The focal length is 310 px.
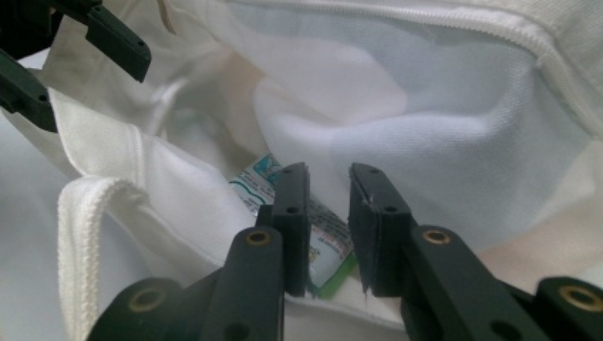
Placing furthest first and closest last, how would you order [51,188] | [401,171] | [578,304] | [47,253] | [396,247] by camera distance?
[51,188] → [47,253] → [401,171] → [396,247] → [578,304]

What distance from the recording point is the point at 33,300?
8.68 inches

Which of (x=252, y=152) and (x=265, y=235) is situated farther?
(x=252, y=152)

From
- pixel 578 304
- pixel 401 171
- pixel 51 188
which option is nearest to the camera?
pixel 578 304

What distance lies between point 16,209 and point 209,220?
257mm

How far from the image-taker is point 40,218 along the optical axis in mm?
265

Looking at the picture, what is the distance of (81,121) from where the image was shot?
0.133 meters

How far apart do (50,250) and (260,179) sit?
182 millimetres

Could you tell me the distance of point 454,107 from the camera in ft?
0.450

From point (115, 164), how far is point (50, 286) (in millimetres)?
165

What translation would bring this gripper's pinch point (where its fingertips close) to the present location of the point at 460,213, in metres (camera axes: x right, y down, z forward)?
(0.062, 0.013, 0.025)

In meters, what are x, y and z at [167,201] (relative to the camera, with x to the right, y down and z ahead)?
(-0.059, 0.014, 0.136)

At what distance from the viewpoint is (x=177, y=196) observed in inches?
5.40

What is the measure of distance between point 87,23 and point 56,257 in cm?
17.7

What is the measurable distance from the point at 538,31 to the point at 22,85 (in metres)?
0.203

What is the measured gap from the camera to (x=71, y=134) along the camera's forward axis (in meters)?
0.129

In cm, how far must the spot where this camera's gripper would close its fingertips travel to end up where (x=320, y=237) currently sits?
7.8

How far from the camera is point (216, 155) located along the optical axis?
0.816ft

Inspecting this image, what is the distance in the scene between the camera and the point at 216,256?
13.0 centimetres

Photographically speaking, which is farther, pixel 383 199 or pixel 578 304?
pixel 383 199

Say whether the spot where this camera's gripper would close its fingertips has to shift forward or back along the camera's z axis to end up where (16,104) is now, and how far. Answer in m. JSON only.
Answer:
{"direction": "forward", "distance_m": 0.030}

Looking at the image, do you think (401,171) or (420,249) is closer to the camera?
(420,249)

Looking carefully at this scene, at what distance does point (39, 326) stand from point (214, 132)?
0.180 metres

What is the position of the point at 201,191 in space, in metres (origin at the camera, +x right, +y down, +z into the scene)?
(-0.045, 0.010, 0.140)

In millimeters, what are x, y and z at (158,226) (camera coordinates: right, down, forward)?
(-59, 23, 128)

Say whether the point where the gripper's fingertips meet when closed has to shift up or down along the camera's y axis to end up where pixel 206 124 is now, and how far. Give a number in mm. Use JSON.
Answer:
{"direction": "up", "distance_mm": 45}

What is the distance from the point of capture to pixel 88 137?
132 mm
